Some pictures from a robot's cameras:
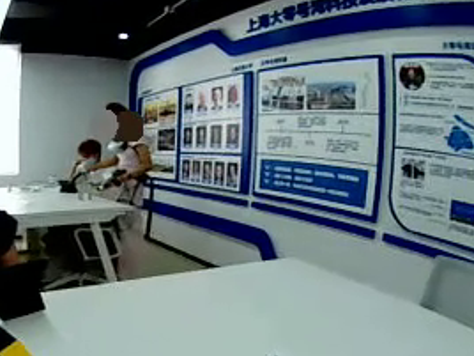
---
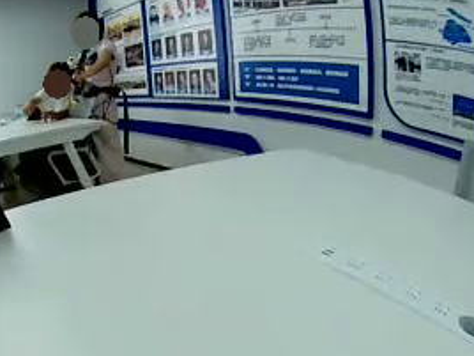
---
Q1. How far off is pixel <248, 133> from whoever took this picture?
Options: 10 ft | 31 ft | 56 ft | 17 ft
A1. 10 ft

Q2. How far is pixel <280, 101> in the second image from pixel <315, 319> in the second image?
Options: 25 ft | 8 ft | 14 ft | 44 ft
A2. 8 ft

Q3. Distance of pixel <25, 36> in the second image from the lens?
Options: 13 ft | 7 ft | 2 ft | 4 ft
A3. 13 ft

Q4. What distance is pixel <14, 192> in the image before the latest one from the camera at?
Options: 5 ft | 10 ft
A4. 10 ft

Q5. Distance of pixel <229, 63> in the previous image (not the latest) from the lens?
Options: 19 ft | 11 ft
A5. 11 ft

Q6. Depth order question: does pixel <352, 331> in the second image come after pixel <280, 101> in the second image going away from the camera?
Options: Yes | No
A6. No

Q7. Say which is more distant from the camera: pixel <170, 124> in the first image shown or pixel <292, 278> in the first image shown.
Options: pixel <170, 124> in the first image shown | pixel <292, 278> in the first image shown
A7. pixel <170, 124> in the first image shown

